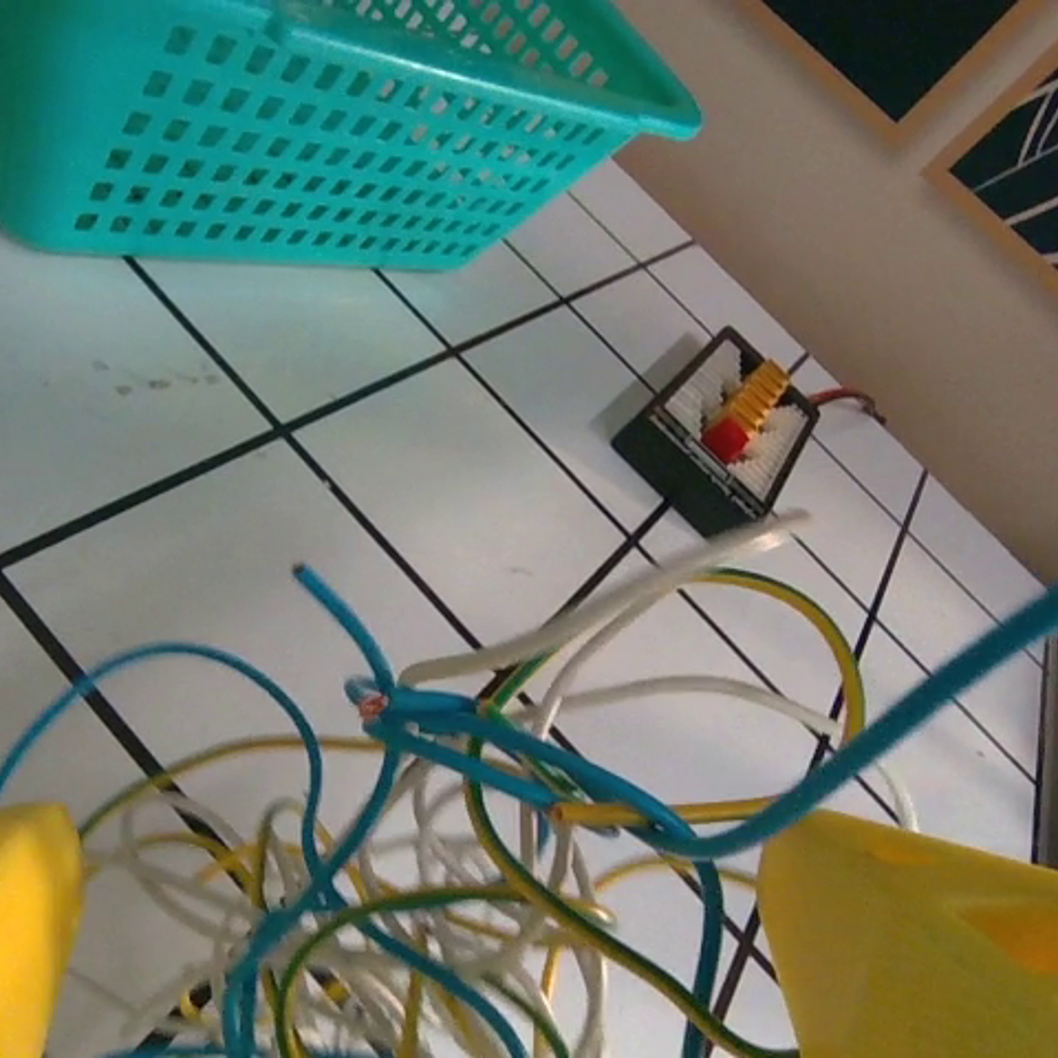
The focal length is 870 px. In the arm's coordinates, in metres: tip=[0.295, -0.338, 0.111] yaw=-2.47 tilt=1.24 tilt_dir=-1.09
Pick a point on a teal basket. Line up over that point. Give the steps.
Teal basket: pixel (393, 133)
Spot straight below the gripper: (145, 1038)
Gap right in the picture ≈ 0.003 m
Gap up in the picture ≈ 0.221 m
Picture right, in the arm's axes = (cos(yaw), sin(yaw)) = (cos(-2.47), sin(-2.47)) = (-0.783, -0.622)
Picture up, in the arm's axes = (-sin(yaw), cos(yaw)) = (0.622, -0.783)
Move = gap right * picture right + gap up * picture up = 0.003 * (-0.783, -0.622) + 0.221 * (0.622, -0.783) = (0.135, -0.175) m
Goal = tip + move = (0.295, -0.338) + (0.135, -0.175) = (0.430, -0.513) m
Length of the move = sqrt(0.135^2 + (-0.175)^2) = 0.221 m
Lined up before the move (within 0.02 m)? 0.221 >= 0.02, so no
